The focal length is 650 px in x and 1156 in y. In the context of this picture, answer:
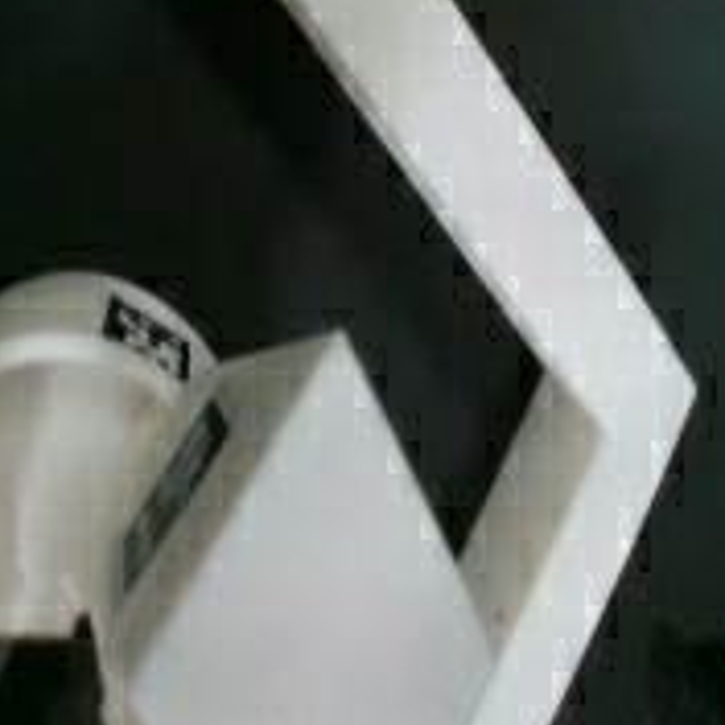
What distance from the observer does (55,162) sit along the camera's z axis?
15.5 cm

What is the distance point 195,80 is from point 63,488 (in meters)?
0.066

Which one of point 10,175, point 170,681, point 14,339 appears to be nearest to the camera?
point 170,681

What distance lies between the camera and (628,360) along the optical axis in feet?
0.549

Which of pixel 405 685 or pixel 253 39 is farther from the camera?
pixel 253 39

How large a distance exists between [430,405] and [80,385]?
3.75 inches

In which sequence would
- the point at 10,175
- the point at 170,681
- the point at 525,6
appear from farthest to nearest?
the point at 525,6 → the point at 10,175 → the point at 170,681

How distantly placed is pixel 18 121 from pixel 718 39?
0.192m

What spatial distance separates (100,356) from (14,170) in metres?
0.042

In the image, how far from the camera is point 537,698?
17.8 centimetres

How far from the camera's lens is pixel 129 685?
0.075 metres

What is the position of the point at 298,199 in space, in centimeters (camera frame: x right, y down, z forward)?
(-1.7, -2.4, 17.1)

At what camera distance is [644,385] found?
0.558ft

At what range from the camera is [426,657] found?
0.086 m

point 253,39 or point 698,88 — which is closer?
point 253,39

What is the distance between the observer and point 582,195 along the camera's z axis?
192mm

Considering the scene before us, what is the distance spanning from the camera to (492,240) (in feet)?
0.500

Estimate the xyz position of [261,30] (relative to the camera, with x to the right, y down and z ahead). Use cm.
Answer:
(-2.5, -4.7, 16.2)

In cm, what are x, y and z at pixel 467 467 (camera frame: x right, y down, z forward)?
(3.1, 1.8, 19.7)

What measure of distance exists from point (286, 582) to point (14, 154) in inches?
4.42

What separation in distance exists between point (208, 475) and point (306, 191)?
3.41 inches

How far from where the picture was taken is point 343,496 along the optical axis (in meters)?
0.081
